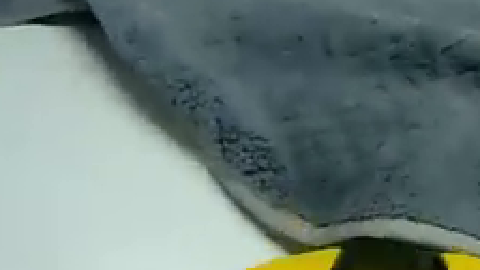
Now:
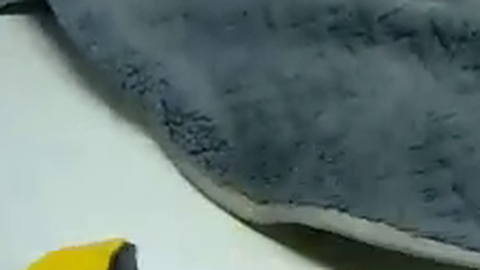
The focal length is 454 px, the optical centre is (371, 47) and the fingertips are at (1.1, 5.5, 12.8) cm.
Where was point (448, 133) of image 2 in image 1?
out of view
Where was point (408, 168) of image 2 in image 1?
[473, 204]
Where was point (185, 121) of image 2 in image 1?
[240, 138]
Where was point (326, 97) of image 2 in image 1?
[388, 130]
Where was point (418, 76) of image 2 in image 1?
out of view
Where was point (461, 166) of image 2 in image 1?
out of view
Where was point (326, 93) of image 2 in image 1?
[388, 126]
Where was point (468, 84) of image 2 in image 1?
out of view
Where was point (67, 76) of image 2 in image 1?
[113, 88]
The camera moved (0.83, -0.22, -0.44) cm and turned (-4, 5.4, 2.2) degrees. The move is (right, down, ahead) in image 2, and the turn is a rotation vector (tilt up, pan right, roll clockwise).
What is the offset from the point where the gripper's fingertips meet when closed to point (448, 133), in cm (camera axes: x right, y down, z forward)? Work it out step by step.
Same point in image 1: out of view, so can't triangulate
Depth by eye ≈ 18.8 cm
Right of the camera ≈ 3.3 cm
Down from the camera ≈ 3.7 cm
From the fingertips = (right, down, depth) − fingertips = (3.3, 3.7, 18.8) − (1.1, 5.5, 12.8) = (2.2, -1.8, 6.0) cm
Between the fingers? no
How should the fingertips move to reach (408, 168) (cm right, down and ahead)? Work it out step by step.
Same point in image 1: (473, 204)
Lens distortion: too large to triangulate
Depth by eye ≈ 17.0 cm
Right of the camera = (x − centre x) × depth ÷ focal length = (408 − 371) × 17.0 ÷ 454 = 1.4 cm
Down from the camera = (y − centre y) × depth ÷ focal length = (168 − 47) × 17.0 ÷ 454 = 4.5 cm
From the fingertips = (right, down, depth) − fingertips = (1.4, 4.5, 17.0) − (1.1, 5.5, 12.8) = (0.3, -1.0, 4.2) cm
Between the fingers? no
